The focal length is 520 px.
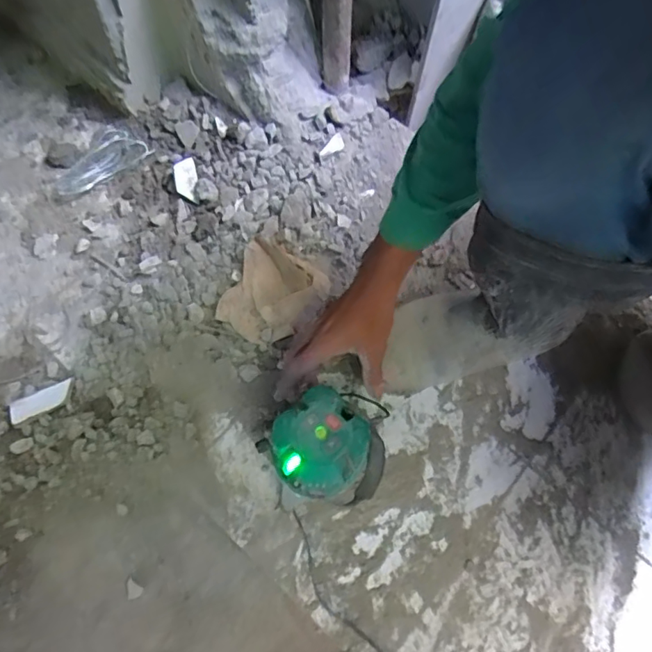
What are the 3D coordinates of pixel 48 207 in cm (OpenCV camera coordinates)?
(-41.3, -17.6, 77.7)

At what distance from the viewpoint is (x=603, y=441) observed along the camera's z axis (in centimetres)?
65.9

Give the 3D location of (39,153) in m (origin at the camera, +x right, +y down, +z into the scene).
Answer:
(-0.445, -0.267, 0.812)

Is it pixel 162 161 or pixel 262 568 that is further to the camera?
pixel 162 161

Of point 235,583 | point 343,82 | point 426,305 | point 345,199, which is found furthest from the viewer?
point 343,82

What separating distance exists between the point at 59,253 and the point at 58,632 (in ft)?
1.57

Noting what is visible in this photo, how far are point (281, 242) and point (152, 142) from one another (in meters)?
0.28

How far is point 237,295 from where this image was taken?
0.70 m

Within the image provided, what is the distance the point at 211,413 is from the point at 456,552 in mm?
331

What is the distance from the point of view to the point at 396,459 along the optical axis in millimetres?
640

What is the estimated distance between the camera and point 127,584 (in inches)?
22.64

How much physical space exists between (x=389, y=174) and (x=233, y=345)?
368 millimetres

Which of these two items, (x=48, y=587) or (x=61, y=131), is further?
(x=61, y=131)

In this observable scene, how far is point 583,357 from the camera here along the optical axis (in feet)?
2.28

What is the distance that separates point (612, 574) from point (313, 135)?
0.70 metres

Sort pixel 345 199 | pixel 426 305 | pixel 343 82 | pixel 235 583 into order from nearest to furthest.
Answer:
pixel 235 583
pixel 426 305
pixel 345 199
pixel 343 82

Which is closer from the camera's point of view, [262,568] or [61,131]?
[262,568]

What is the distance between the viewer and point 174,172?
29.87 inches

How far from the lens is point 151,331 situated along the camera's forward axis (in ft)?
2.21

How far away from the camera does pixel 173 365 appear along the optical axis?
0.66 meters

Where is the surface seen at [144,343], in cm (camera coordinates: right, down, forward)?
(-23.2, 2.3, 66.8)

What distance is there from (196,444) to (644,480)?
556 millimetres

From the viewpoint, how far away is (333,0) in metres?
0.75
